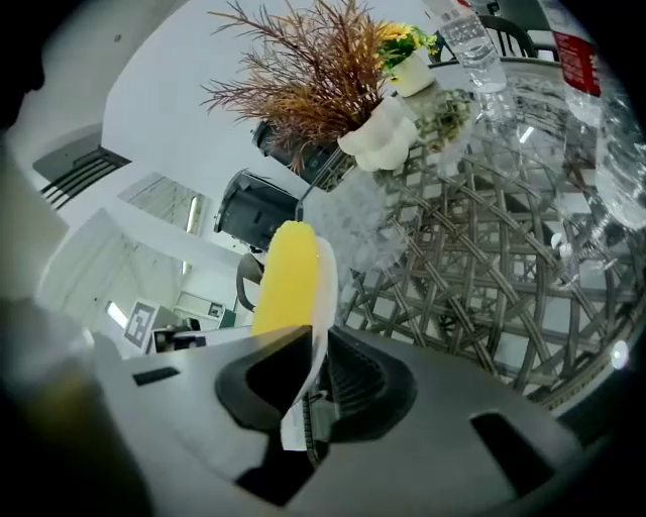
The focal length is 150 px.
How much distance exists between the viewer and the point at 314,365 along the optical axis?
10.0cm

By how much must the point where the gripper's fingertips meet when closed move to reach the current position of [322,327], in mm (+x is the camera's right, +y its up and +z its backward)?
(7, 0, 0)

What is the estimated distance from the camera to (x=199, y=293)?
4.660m

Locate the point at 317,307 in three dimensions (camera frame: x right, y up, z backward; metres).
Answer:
(-0.004, -0.039, -0.111)

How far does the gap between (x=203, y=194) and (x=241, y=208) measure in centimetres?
116.4

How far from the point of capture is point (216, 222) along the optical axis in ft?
3.782

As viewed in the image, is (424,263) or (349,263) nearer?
(424,263)

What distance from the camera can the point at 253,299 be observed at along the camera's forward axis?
4.549ft

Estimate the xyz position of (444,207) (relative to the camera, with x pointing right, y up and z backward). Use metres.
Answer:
(0.131, 0.052, -0.135)

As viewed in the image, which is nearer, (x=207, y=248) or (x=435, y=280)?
(x=435, y=280)

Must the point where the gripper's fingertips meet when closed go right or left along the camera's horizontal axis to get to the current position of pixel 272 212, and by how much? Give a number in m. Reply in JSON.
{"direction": "left", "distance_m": 0.436}

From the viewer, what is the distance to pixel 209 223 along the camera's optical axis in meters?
4.370

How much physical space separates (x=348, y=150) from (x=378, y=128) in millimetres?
64

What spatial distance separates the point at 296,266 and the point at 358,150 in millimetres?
189

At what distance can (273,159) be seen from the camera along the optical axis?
1409mm

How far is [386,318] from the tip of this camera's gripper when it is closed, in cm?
8.4

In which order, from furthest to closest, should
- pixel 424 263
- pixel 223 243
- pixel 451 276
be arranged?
pixel 223 243, pixel 424 263, pixel 451 276

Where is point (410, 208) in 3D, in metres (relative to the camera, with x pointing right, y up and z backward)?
(0.109, 0.059, -0.170)

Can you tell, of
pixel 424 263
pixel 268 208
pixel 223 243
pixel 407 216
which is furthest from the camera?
pixel 223 243

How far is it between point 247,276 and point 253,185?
2.748 feet

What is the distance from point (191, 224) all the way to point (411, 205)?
5.250m

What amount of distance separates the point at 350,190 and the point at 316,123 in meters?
0.156

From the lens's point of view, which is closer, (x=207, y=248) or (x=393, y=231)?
(x=393, y=231)

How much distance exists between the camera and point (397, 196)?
19.3cm

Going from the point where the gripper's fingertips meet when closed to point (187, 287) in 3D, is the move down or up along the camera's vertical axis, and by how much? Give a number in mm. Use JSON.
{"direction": "down", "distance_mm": 1112}

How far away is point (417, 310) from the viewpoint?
125 mm

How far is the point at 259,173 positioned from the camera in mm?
1513
